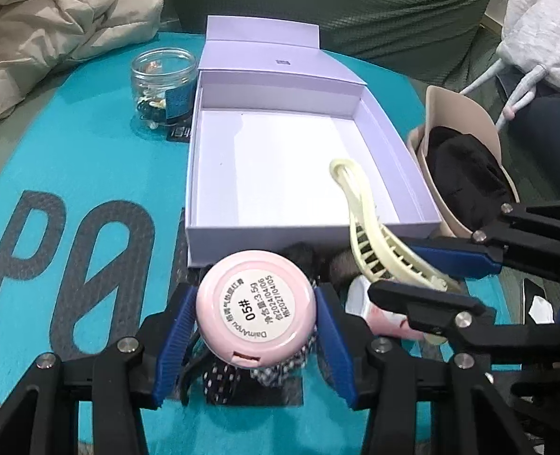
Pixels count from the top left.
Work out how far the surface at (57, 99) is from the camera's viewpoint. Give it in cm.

Maybe 32.0cm.

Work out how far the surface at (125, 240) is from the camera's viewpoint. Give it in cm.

Maybe 24.0cm.

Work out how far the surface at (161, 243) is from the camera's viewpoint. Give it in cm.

Maybe 24.5cm.

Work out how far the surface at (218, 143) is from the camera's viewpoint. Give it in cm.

Maybe 30.9cm.

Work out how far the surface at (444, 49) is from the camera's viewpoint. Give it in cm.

Maybe 42.0cm.

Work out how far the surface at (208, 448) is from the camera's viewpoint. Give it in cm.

Maybe 16.4cm.

